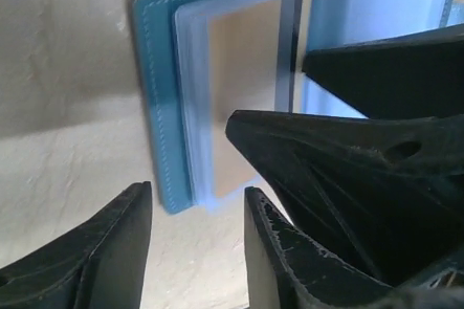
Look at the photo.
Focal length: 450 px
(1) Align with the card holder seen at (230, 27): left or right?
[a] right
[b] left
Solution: a
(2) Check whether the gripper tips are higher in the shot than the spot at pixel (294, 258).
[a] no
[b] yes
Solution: b
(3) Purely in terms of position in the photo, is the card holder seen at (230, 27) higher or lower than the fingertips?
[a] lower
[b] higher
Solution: b
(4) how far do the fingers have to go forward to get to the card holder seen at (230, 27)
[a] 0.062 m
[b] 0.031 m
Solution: a
